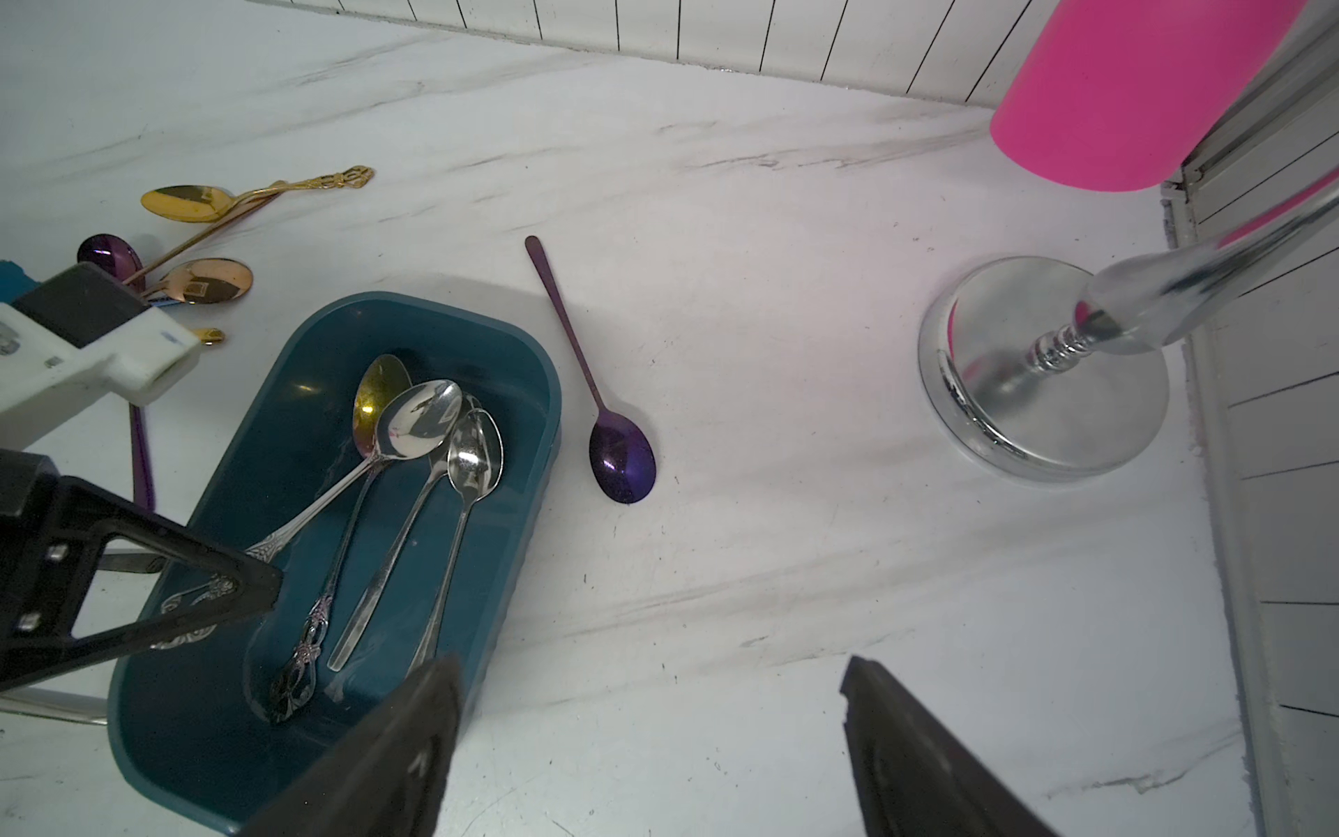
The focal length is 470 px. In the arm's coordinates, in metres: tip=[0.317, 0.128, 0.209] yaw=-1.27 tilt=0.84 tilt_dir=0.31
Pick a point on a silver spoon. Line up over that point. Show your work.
Silver spoon: at (420, 416)
Going straight down, the gripper lands at: (653, 640)
Error right in the picture ~ -0.143 m
Error up in the picture ~ 0.117 m
Picture right, in the arm's axes = (cos(yaw), sin(yaw)) = (cos(-1.27), sin(-1.27)) = (0.296, -0.955)
Picture up, in the arm's axes = (-sin(yaw), cos(yaw)) = (0.955, 0.296)
Move = error right * picture right + error up * picture up = -0.143 * (0.296, -0.955) + 0.117 * (0.955, 0.296) = (0.069, 0.171) m
Goal = tip + move = (0.317, 0.128) + (0.069, 0.171) = (0.386, 0.299) m
Length of the move = sqrt(0.069**2 + 0.171**2) = 0.184 m
Lined up to begin with (within 0.02 m)? 0.184 >= 0.02, so no
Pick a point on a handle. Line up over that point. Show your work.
Handle: at (532, 242)
Going straight down, the gripper lands at: (653, 640)
Error right in the picture ~ -0.096 m
Error up in the picture ~ 0.261 m
Picture right, in the arm's axes = (cos(yaw), sin(yaw)) = (cos(-1.27), sin(-1.27)) = (0.296, -0.955)
Picture up, in the arm's axes = (-sin(yaw), cos(yaw)) = (0.955, 0.296)
Move = error right * picture right + error up * picture up = -0.096 * (0.296, -0.955) + 0.261 * (0.955, 0.296) = (0.221, 0.169) m
Goal = tip + move = (0.317, 0.128) + (0.221, 0.169) = (0.538, 0.297) m
Length of the move = sqrt(0.221**2 + 0.169**2) = 0.278 m
Lined up to begin with (within 0.02 m)? 0.278 >= 0.02, so no
